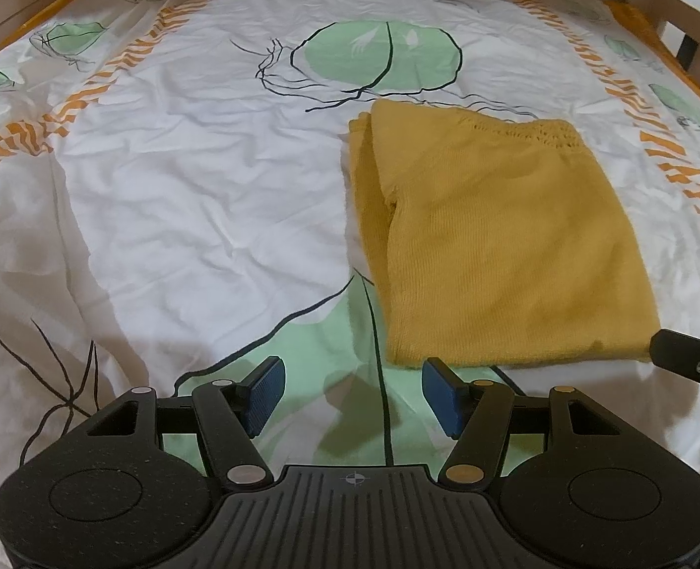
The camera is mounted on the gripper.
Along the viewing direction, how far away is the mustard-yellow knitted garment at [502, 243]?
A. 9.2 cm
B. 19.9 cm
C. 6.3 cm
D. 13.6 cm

B

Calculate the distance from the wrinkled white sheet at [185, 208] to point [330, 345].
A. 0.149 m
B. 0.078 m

A

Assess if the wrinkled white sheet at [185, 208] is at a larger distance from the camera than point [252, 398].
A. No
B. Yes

B

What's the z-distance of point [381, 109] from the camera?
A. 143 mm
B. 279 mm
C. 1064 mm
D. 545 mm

B

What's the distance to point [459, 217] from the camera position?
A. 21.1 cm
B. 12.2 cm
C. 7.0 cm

A

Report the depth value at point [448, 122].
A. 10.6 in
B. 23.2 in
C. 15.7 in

A

